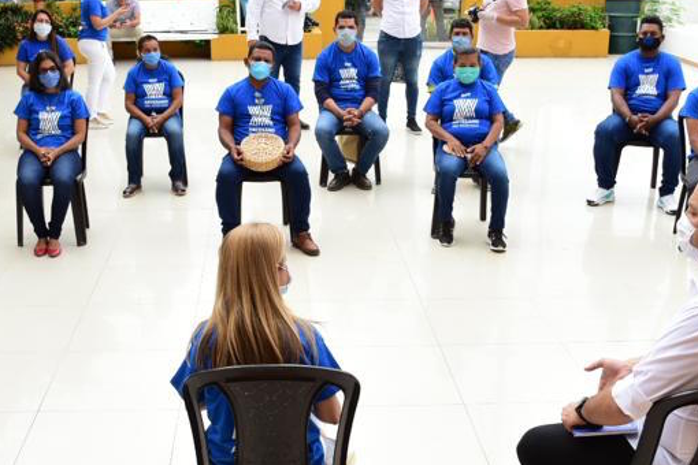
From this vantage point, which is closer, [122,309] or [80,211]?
[122,309]

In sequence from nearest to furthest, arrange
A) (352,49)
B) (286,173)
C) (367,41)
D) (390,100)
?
(286,173) → (352,49) → (390,100) → (367,41)

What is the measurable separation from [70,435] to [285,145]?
295 centimetres

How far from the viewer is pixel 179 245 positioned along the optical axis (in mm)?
6794

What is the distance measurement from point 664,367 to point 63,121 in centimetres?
506

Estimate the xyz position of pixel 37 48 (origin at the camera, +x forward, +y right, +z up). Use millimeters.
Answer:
(8822, -2774, 1640)

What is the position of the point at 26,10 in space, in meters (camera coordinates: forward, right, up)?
(14.57, -4.74, 3.27)

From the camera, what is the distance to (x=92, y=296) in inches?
231

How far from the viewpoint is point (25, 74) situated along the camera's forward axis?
7.55 m

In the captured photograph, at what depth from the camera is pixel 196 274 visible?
6.24m

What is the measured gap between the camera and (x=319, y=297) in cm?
591

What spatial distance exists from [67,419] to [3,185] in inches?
175

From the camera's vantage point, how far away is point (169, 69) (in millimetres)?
8000

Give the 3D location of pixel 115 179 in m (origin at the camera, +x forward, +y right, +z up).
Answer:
(8.49, -2.00, 0.45)

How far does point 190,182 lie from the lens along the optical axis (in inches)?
330

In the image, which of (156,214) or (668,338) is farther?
(156,214)

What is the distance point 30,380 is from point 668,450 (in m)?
3.06

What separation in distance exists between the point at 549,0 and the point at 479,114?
9.39m

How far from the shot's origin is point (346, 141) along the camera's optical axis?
8.07m

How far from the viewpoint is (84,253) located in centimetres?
663

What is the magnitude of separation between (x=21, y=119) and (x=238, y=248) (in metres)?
4.42

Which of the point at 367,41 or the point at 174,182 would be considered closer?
the point at 174,182

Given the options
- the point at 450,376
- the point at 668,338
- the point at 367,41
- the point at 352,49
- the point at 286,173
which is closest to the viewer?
the point at 668,338
